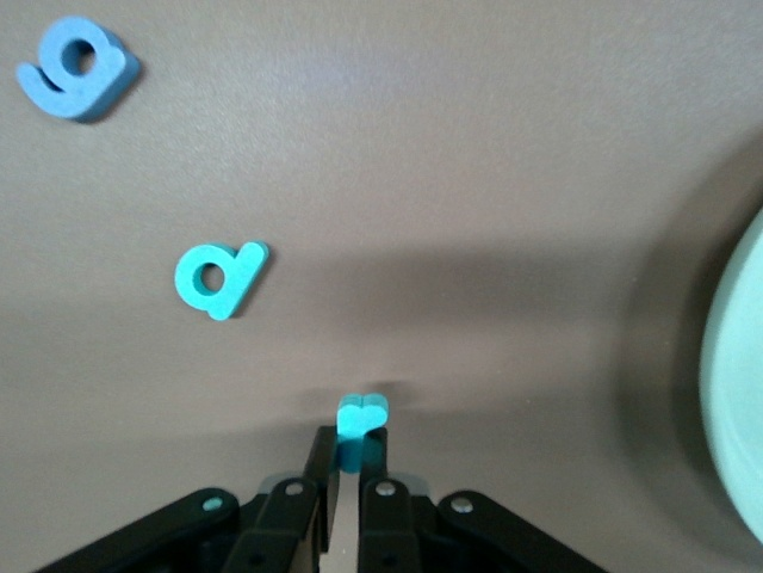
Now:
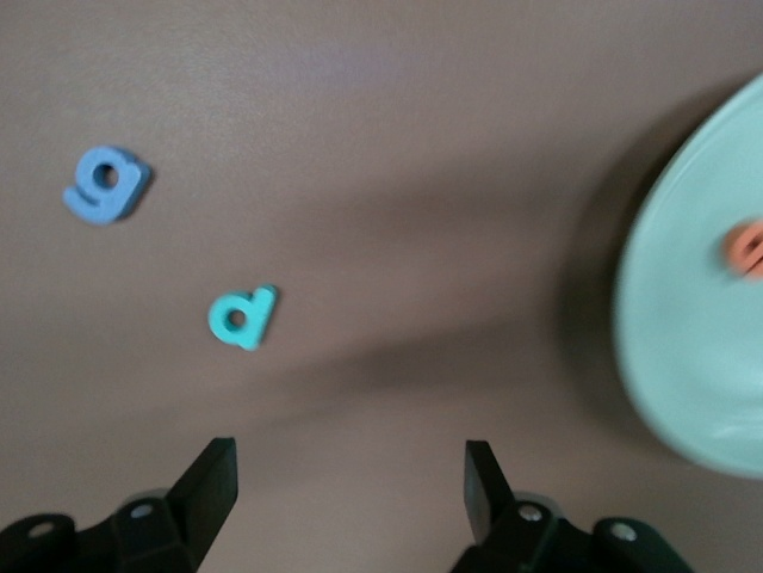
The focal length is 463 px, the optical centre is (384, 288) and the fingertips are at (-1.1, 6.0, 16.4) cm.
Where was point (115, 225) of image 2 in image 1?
[79, 124]
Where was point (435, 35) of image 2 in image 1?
out of view
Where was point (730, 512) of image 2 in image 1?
out of view
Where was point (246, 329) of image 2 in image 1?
[221, 294]
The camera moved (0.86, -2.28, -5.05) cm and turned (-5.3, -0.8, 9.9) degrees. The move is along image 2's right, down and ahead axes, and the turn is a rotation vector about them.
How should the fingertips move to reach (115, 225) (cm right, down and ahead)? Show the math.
In image 1: (79, 124)
Lens distortion: small
With the camera's turn undone = (79, 124) rotated by (5.3, 0.8, -9.9) degrees = (51, 133)
Disparity in y = 133 - 225 = -92 px
Pixels from centre = 133 - 288 = -155 px
Depth = (focal length × move down - pixels from centre × move ahead) / disparity = (463 × (-2.28) - (-155) × (-5.05)) / (-92) = (-1055.64 - 782.75) / (-92) = -1838.39 / (-92) = 20.0 cm
Right of the camera ≈ -11.8 cm
Down from the camera ≈ -2.8 cm
Offset = (right, down, depth) - fingertips = (-11.8, -2.8, 20.0) - (-1.1, 6.0, 16.4) = (-10.7, -8.8, 3.6) cm
Between the fingers? no
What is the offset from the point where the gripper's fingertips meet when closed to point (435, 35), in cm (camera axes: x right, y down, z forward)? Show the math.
In image 1: out of view, so can't triangulate
Depth ≈ 18.9 cm
Right of the camera = (x - centre x) × depth / focal length = (435 - 384) × 18.9 / 463 = 2.1 cm
Down from the camera = (y - centre y) × depth / focal length = (35 - 288) × 18.9 / 463 = -10.3 cm
Offset = (right, down, depth) - fingertips = (2.1, -10.3, 18.9) - (-1.1, 6.0, 16.4) = (3.2, -16.3, 2.5) cm
Between the fingers? no
